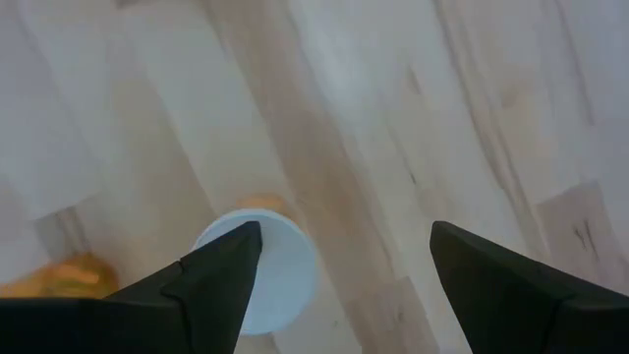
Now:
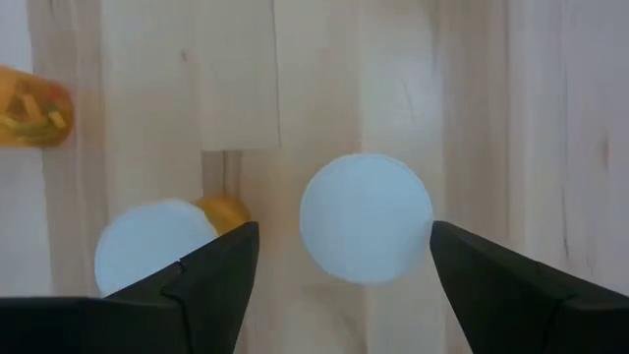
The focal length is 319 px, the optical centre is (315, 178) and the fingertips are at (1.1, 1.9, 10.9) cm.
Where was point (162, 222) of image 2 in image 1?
out of view
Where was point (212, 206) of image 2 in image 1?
[56, 271]
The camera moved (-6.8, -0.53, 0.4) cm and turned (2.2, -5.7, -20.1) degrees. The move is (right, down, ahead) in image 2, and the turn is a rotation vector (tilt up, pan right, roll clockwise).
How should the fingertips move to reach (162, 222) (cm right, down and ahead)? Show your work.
Match in image 1: out of view, so can't triangulate
Depth by eye ≈ 11.1 cm
Right of the camera = (x − centre x) × depth ÷ focal length = (162 − 315) × 11.1 ÷ 319 = -5.3 cm
Down from the camera = (y − centre y) × depth ÷ focal length = (222 − 178) × 11.1 ÷ 319 = 1.5 cm
From the fingertips = (right, down, depth) − fingertips = (-5.3, 1.5, 11.1) − (1.1, 1.9, 10.9) = (-6.4, -0.4, 0.2) cm
Between the fingers? no
